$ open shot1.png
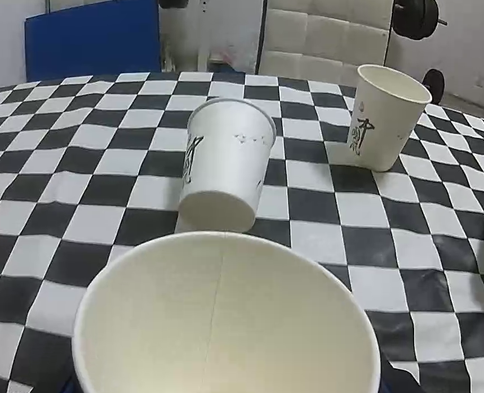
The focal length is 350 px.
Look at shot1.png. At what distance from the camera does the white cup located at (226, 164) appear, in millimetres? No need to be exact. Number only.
234
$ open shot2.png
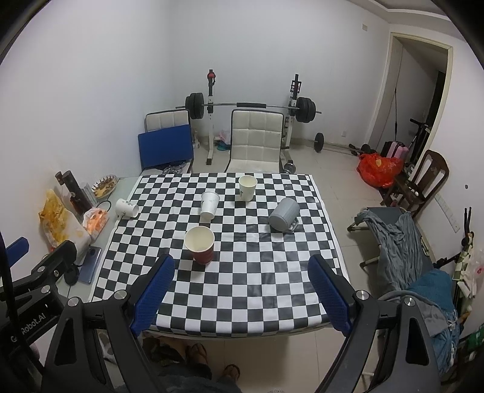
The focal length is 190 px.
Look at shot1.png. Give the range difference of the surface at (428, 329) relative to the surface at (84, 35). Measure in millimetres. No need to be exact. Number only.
-743
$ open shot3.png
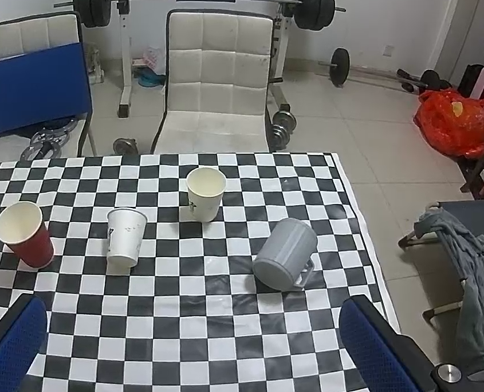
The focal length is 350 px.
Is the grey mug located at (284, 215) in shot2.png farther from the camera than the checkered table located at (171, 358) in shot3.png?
yes
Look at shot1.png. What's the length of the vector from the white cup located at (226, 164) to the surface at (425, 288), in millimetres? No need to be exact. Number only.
178
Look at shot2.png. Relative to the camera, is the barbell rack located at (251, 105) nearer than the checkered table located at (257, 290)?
no
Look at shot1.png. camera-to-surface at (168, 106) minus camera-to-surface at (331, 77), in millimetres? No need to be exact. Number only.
-663
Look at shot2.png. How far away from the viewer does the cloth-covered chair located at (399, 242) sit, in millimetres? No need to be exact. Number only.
1163
